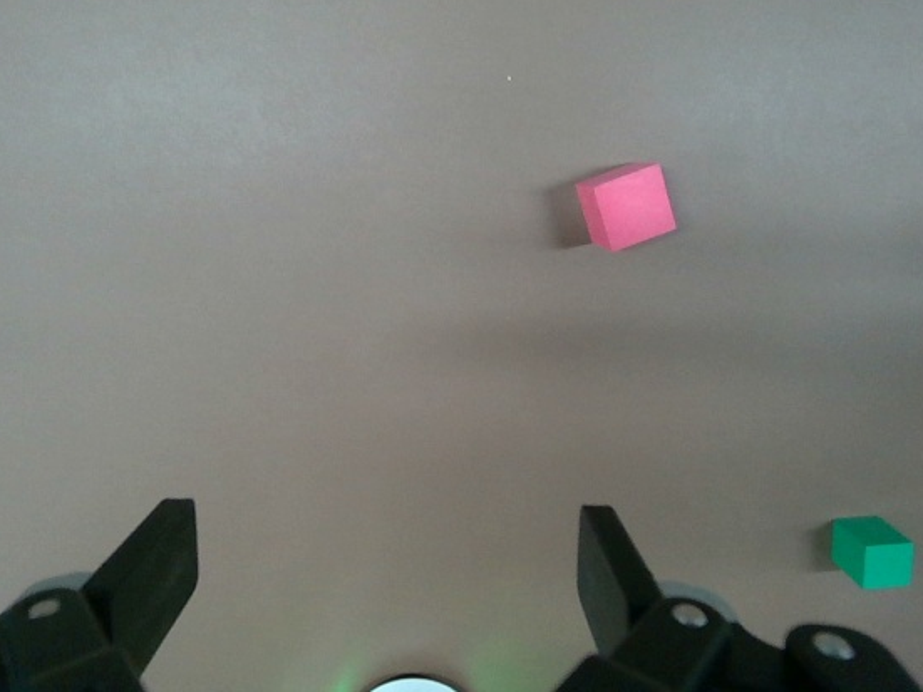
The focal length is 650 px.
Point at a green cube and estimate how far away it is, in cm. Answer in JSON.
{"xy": [876, 557], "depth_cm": 64.4}
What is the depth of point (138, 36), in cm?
56.8
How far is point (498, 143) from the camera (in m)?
0.598
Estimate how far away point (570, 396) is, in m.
0.652
